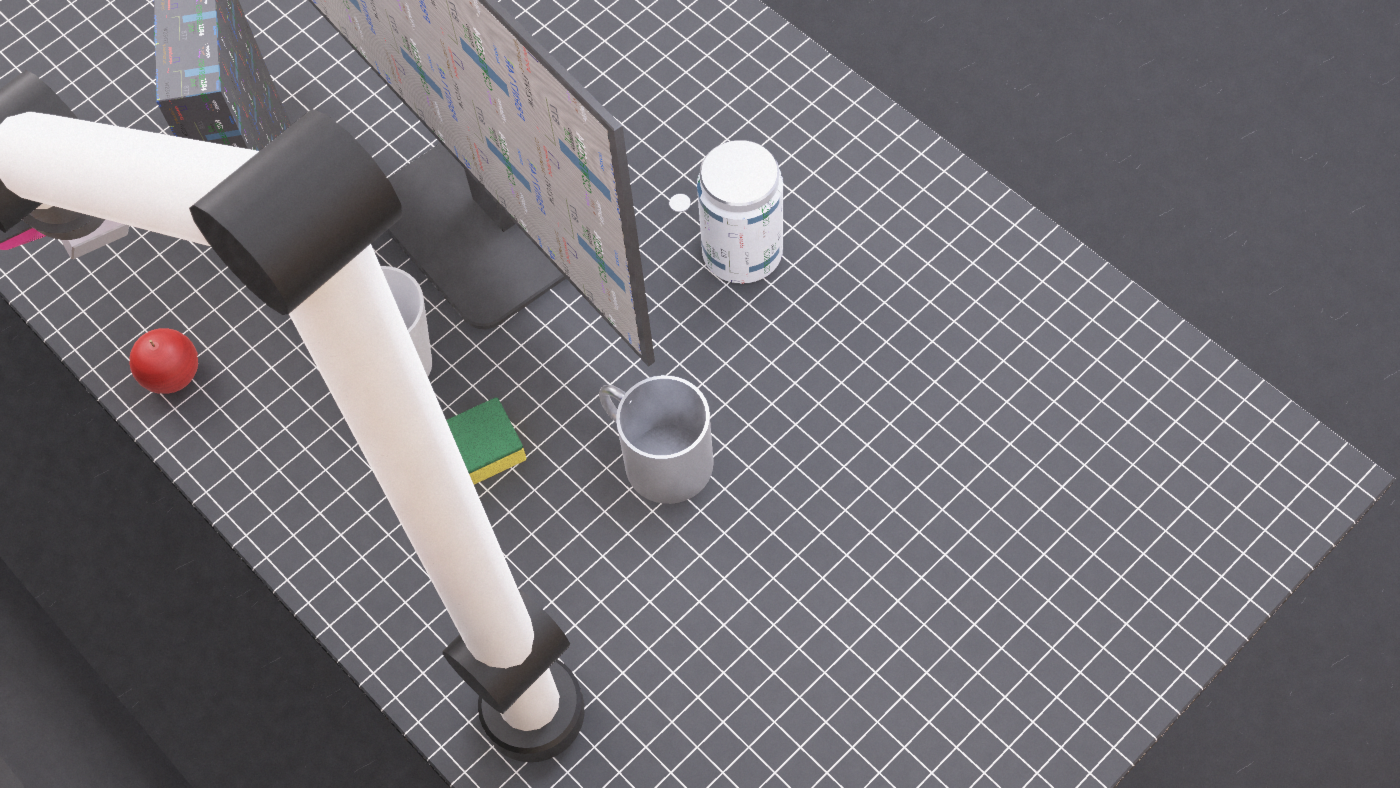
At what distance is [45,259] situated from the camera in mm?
1753

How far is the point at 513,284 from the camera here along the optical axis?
1702mm

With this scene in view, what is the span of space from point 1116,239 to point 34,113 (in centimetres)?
188.1

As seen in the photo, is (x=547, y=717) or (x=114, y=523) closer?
(x=547, y=717)

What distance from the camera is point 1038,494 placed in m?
1.579

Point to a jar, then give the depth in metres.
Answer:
(741, 211), 1.588 metres

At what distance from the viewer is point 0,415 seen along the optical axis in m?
2.523

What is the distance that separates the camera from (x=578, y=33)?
186.4 centimetres

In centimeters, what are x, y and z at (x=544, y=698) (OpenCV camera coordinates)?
(-13.1, 25.6, 141.3)

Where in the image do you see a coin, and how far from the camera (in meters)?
(680, 203), 1.749 meters

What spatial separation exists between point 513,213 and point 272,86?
0.308 meters

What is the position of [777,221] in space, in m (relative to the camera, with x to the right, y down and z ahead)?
(0.075, -0.167, 1.633)

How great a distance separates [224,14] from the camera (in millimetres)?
1530

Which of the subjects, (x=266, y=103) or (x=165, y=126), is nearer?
(x=266, y=103)

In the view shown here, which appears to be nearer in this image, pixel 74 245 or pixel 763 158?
pixel 74 245

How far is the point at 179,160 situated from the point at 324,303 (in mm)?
109

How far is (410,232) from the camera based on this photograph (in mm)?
1737

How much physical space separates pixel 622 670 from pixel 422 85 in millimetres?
583

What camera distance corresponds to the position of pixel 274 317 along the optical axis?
1.707m
